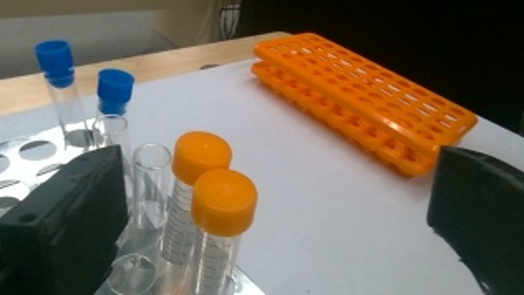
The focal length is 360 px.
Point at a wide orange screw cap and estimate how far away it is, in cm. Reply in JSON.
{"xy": [224, 199], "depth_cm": 11.2}
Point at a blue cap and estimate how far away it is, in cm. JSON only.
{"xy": [116, 80], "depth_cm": 16.5}
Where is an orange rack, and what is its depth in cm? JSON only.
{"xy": [393, 116], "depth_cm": 35.4}
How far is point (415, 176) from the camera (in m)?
0.347
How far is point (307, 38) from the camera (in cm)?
48.6
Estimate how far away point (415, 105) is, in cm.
38.4
